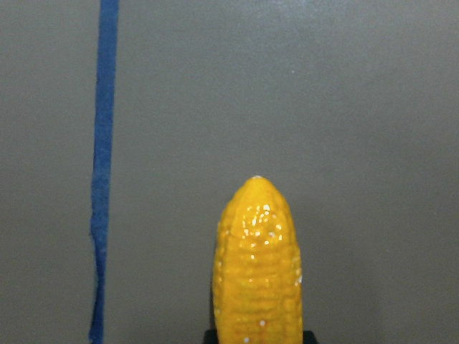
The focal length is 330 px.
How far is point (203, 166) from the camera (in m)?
0.173
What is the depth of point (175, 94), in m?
0.172
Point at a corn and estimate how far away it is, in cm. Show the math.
Position in the image: (257, 261)
Endpoints: (214, 261), (300, 259)
Size in pixels = √((300 - 214)² + (261 - 259)²) = 86 px
Real size ≈ 3.7 cm
Distance from the camera = focal length · real size / size in pixels = 330 · 3.7 / 86 = 14.2 cm
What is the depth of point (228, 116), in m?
0.171
